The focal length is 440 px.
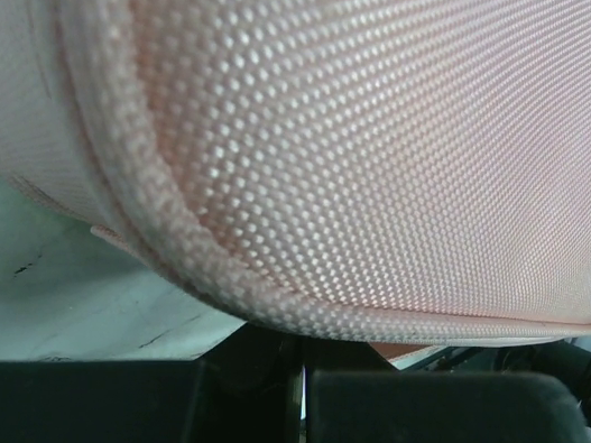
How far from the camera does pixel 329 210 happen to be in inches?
2.90

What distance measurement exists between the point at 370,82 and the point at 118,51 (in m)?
0.039

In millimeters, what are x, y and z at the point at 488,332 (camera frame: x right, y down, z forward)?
(50, 29, 110)

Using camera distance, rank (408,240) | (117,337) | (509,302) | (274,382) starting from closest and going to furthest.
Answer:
(274,382) < (408,240) < (509,302) < (117,337)

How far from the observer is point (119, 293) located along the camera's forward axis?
15.6 centimetres

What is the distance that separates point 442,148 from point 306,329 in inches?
1.78

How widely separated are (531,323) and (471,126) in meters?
0.073

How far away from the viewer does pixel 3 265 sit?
0.131 m

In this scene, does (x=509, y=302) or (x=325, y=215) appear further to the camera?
(x=509, y=302)

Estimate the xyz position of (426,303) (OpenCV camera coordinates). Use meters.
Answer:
(0.029, 0.018, 0.095)

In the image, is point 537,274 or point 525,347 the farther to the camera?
point 525,347

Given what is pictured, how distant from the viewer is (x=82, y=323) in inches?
5.92

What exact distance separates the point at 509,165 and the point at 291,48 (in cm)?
7.0

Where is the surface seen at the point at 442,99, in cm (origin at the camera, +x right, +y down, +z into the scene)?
(2.9, -2.4, 8.5)

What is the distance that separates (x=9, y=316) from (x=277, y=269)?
0.107 meters

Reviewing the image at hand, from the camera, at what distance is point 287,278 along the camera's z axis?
0.241ft

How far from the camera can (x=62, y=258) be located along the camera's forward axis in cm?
14.1

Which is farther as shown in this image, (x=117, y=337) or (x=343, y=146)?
(x=117, y=337)

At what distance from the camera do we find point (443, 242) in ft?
0.309

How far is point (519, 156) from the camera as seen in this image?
0.356 feet

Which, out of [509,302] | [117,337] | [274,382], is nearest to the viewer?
[274,382]

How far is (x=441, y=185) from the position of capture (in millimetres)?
90

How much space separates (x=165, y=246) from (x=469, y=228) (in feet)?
0.226
